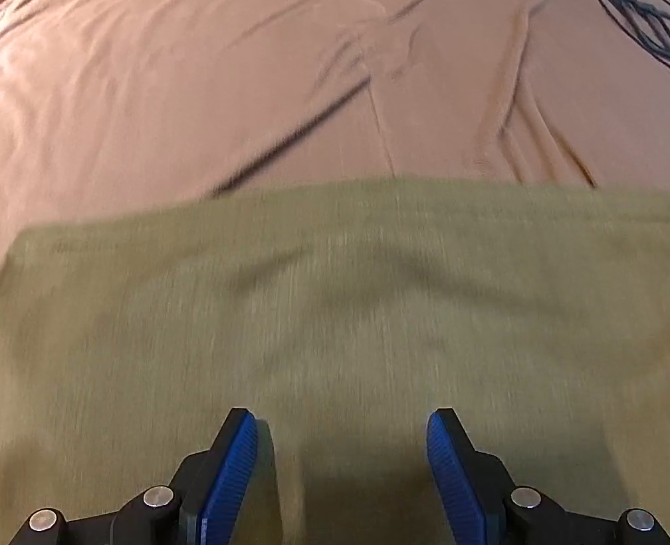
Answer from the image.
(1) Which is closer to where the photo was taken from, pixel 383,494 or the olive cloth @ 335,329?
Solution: Pixel 383,494
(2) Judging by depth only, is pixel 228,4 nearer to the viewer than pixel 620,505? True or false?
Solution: False
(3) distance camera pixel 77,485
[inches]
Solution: 3.7 inches
